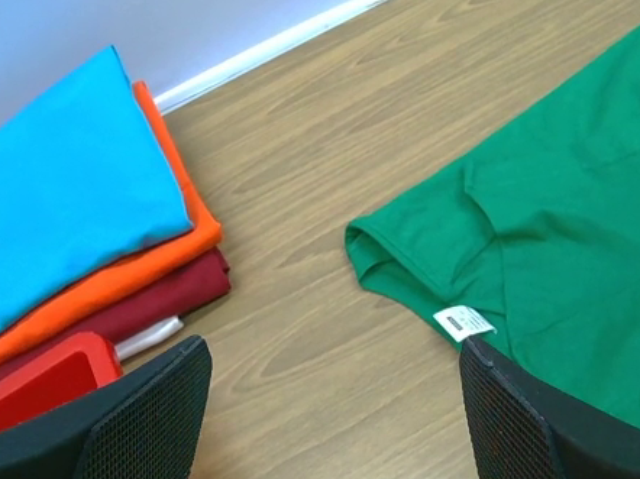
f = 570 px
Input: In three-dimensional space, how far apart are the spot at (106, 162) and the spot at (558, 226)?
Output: 34 centimeters
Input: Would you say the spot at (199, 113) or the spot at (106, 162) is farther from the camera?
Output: The spot at (199, 113)
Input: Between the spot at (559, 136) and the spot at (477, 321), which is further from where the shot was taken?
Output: The spot at (559, 136)
